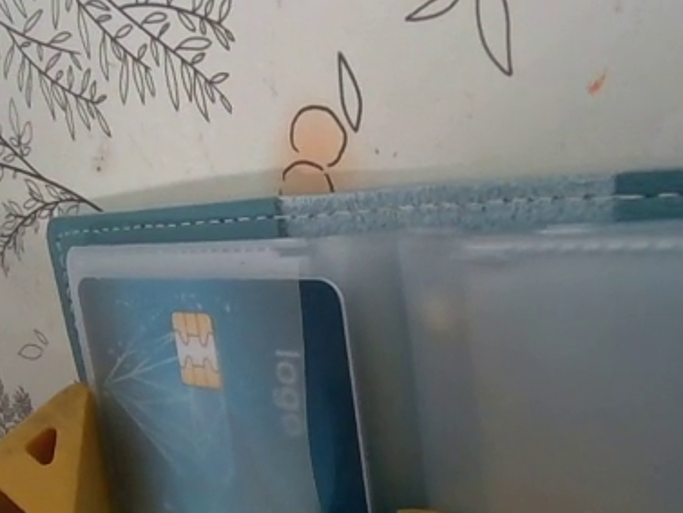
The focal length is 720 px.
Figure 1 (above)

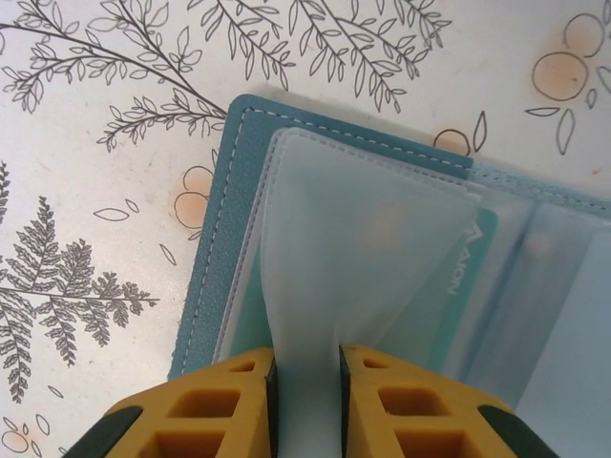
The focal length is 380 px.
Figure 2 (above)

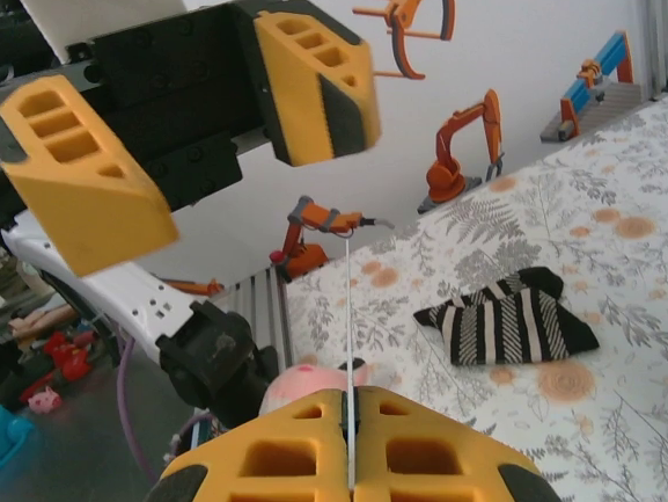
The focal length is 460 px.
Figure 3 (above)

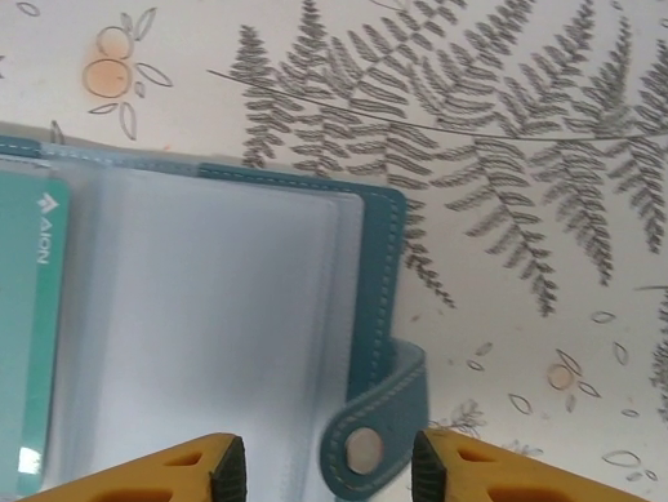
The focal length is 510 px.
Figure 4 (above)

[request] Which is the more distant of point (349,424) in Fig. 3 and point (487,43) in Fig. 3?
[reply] point (487,43) in Fig. 3
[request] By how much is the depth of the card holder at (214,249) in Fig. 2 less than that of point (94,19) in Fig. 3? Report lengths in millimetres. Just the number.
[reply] 64
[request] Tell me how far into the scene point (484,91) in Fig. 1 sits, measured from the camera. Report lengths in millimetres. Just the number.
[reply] 80
